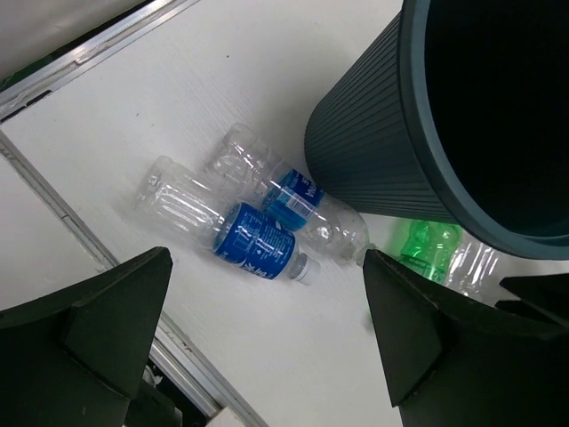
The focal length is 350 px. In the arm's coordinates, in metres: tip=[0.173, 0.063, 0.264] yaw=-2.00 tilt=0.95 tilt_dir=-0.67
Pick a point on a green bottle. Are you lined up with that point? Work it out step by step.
Green bottle: pixel (428, 251)
Spot straight below the gripper: (202, 237)
Gap right in the picture ≈ 0.265 m
Gap up in the picture ≈ -0.017 m
Picture right, in the arm's axes = (cos(yaw), sin(yaw)) = (cos(-2.00), sin(-2.00)) = (-0.416, -0.909)
Picture up, in the arm's axes = (-sin(yaw), cos(yaw)) = (0.909, -0.416)
Move = gap right × picture right + gap up × picture up = 0.265 × (-0.416, -0.909) + (-0.017) × (0.909, -0.416) = (-0.126, -0.234) m
Goal = tip + move = (0.173, 0.063) + (-0.126, -0.234) = (0.047, -0.171) m
Length of the move = √((-0.126)² + (-0.234)²) = 0.266 m
Lined up (within 0.02 m)? 0.266 ≥ 0.02, so no
